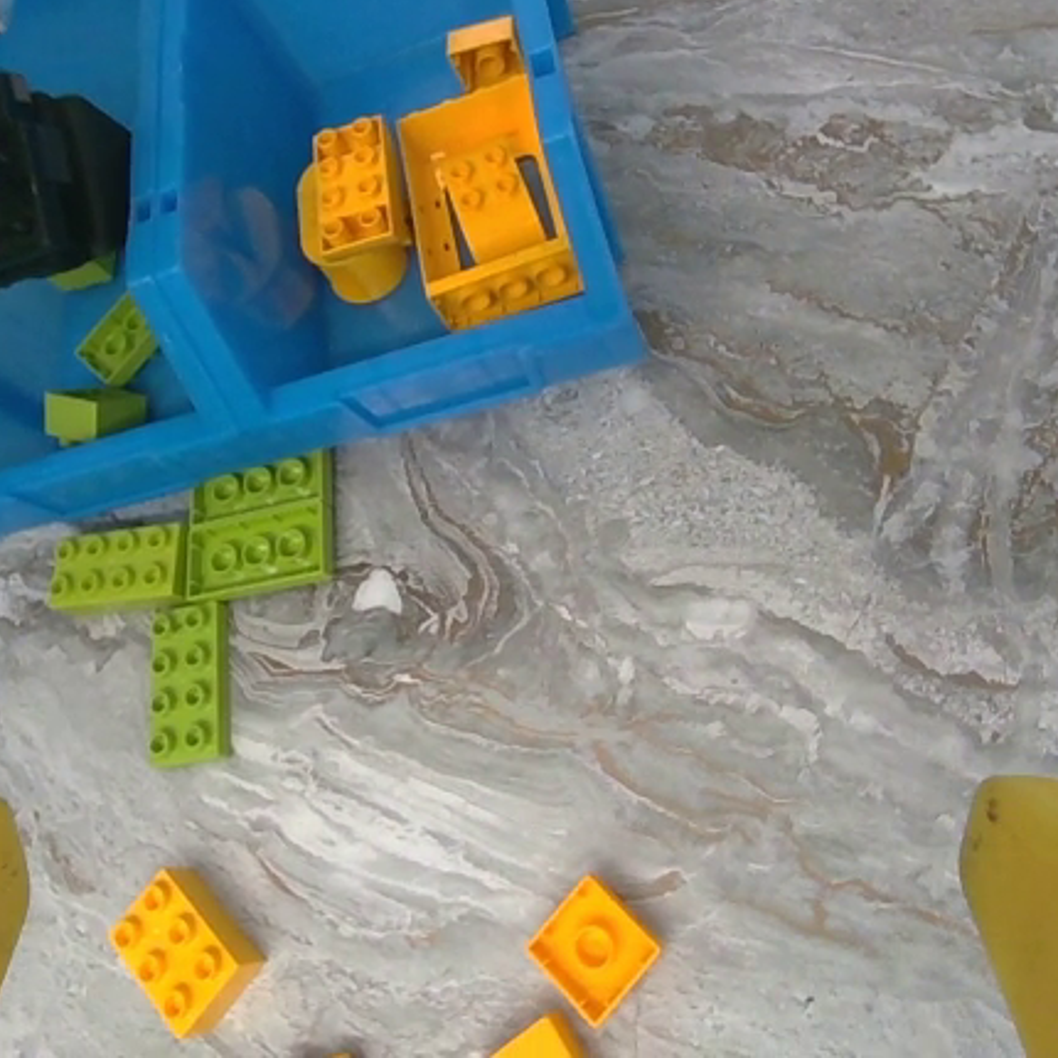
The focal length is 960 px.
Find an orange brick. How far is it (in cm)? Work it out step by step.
Location: (185, 948)
Opposite edges: (139, 897), (230, 1007)
Size in the image = sqrt((230 - 139)**2 + (1007 - 897)**2) = 143 px
True size ~ 5.0 cm
Depth = focal length * true size / size in the image = 960 * 5.0 / 143 = 33.6 cm
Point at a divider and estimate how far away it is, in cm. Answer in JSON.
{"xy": [168, 148], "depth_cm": 35.3}
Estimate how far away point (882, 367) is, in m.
0.350
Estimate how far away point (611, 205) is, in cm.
41.6
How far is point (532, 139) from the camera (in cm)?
42.1
